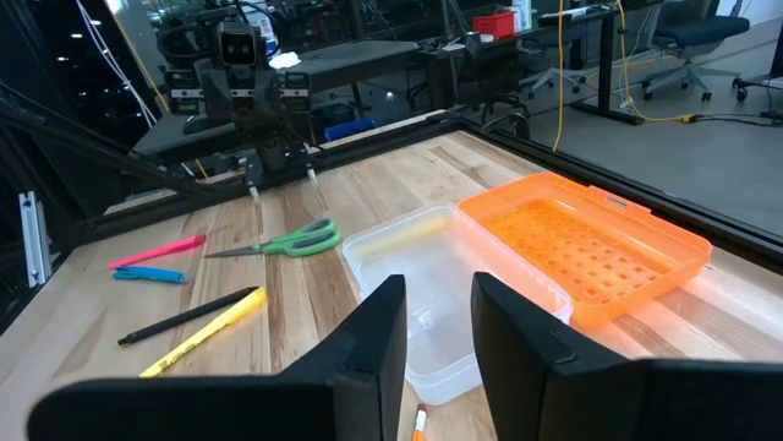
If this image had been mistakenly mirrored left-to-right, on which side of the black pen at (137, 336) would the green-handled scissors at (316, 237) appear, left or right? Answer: left
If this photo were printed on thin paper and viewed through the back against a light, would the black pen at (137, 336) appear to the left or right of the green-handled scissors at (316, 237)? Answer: right
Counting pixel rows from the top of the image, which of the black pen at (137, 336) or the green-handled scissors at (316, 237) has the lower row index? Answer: the green-handled scissors
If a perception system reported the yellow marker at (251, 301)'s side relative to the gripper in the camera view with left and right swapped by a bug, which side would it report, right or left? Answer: right
